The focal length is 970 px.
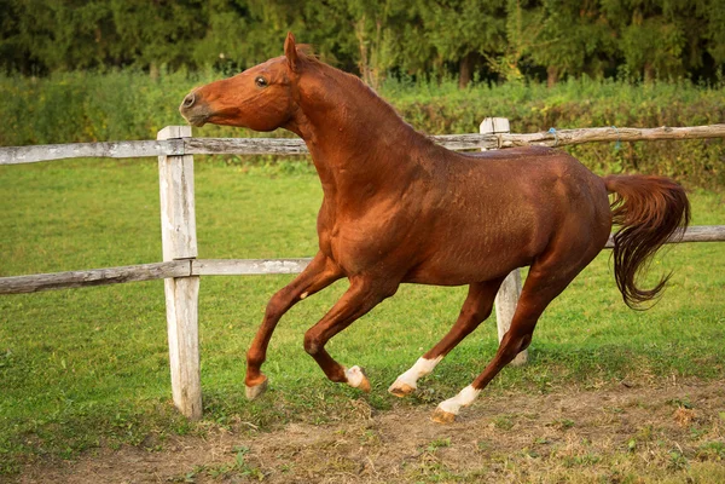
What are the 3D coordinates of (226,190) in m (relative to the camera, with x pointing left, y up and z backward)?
(2.36, 0.89, -16.92)

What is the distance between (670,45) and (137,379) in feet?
61.6

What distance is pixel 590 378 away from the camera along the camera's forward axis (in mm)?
6980

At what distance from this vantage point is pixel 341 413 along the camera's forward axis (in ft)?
20.4

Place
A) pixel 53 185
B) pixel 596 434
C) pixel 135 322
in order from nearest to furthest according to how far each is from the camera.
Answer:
1. pixel 596 434
2. pixel 135 322
3. pixel 53 185

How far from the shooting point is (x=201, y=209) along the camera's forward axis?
1552 centimetres

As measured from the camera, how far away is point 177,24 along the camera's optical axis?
99.0 ft

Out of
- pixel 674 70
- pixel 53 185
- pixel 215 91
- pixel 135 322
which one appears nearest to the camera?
pixel 215 91

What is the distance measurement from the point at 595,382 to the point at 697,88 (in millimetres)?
14069

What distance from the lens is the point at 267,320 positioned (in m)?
5.38

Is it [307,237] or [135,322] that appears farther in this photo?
[307,237]

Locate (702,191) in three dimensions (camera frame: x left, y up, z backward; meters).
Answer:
(-5.23, 0.77, -14.98)

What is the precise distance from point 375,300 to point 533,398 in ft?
6.38

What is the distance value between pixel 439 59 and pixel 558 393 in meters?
21.1

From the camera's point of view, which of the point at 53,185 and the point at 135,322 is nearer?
the point at 135,322

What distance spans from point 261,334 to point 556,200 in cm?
183

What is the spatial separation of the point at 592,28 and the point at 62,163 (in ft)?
42.5

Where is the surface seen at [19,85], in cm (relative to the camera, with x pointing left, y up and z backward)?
(808, 369, -2300)

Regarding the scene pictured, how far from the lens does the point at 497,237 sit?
5379 mm

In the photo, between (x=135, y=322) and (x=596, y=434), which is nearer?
(x=596, y=434)

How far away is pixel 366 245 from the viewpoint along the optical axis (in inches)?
198

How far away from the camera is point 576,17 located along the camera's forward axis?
976 inches

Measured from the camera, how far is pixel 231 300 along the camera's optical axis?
1035 cm
